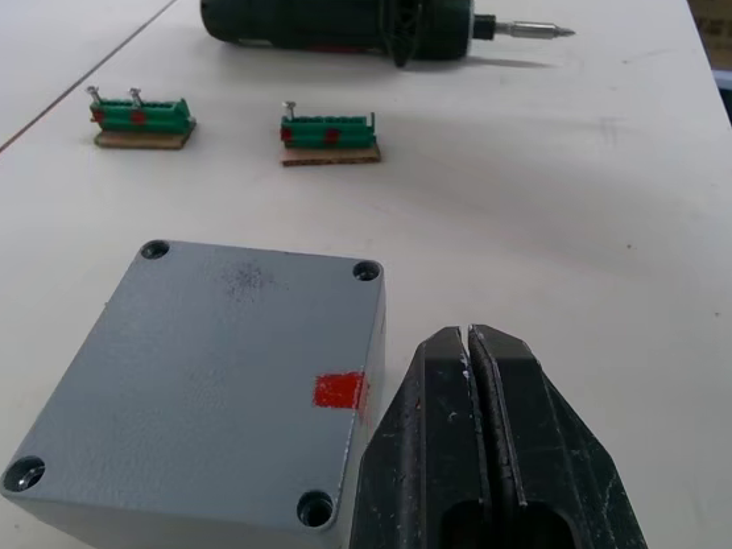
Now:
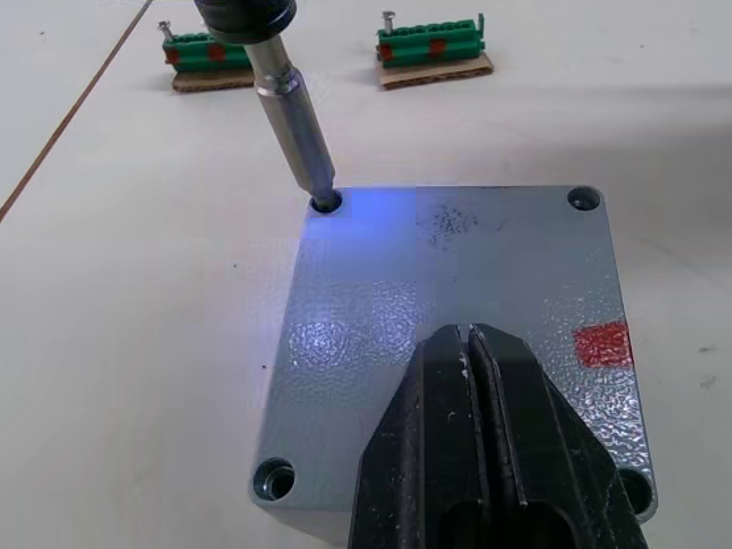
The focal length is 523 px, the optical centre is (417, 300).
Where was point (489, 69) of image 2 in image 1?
[377, 159]
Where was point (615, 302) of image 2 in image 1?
[361, 357]
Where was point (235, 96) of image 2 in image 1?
[149, 157]
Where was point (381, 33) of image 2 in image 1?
[284, 119]
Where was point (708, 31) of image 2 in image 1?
[571, 148]
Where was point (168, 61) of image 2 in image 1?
[94, 119]
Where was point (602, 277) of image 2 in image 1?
[354, 336]
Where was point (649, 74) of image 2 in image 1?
[512, 178]
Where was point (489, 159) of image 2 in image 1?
[356, 235]
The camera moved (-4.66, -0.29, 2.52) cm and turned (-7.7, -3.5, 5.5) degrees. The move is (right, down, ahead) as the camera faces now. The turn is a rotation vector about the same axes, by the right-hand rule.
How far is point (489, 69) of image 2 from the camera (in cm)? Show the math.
Match in image 1: (377, 159)
Lens distortion: small
Without the rotation = (377, 159) rotated by (7.7, 3.5, -5.5) degrees = (391, 84)
Parallax in x = 391 − 489 = -98 px
Pixels from centre = 391 − 417 = -26 px
Depth = (focal length × move right − pixels from centre × move ahead) / parallax = (523 × (-4.66) − (-26) × 2.52) / (-98) = (-2437.18 − (-65.52)) / (-98) = -2371.66 / (-98) = 24.2 cm
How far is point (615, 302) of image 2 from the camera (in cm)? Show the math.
Match in image 1: (361, 357)
Lens distortion: small
Without the rotation = (361, 357) rotated by (7.7, 3.5, -5.5) degrees = (396, 290)
Parallax in x = 396 − 615 = -219 px
Pixels from centre = 396 − 417 = -21 px
Depth = (focal length × move right − pixels from centre × move ahead) / parallax = (523 × (-4.66) − (-21) × 2.52) / (-219) = (-2437.18 − (-52.92)) / (-219) = -2384.26 / (-219) = 10.9 cm
